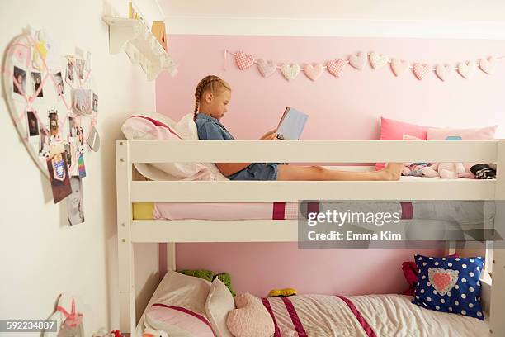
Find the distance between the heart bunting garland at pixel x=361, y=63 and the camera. 3.242 metres
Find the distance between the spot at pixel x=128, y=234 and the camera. 2.120 metres
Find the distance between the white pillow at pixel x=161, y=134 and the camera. 2.206 metres
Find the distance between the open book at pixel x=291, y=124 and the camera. 2.344 metres
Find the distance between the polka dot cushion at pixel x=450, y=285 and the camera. 2.900 metres
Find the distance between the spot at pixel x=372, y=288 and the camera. 3.369 metres
